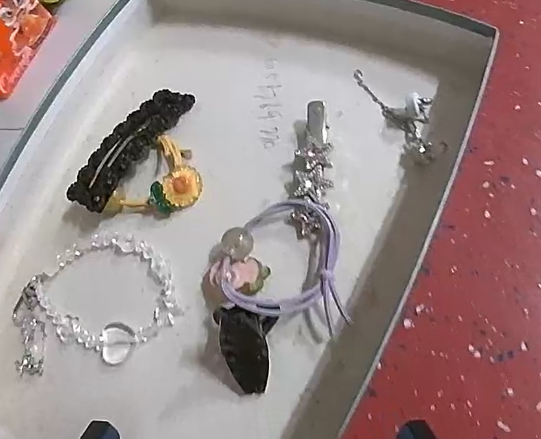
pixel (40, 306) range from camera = 21 cm.
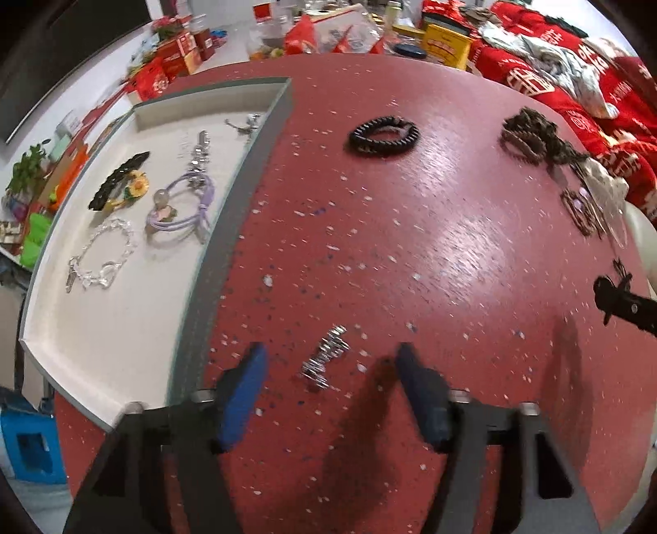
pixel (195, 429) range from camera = 6 cm.
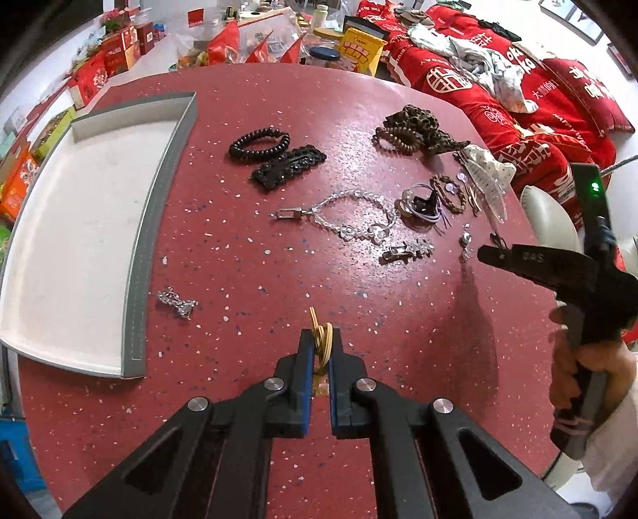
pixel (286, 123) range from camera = 25 cm.
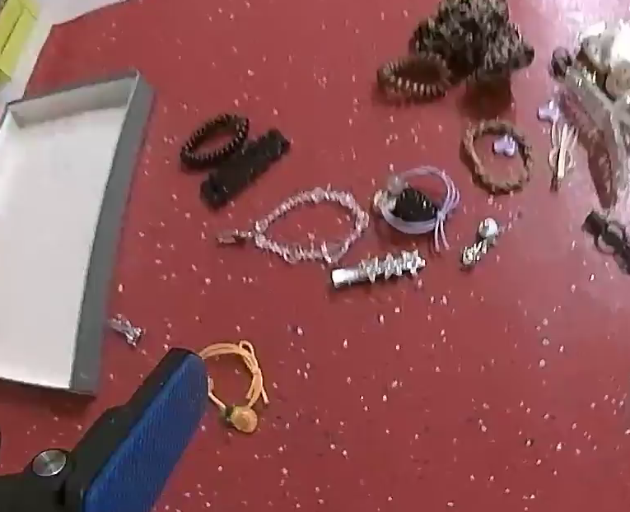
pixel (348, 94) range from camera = 41 cm.
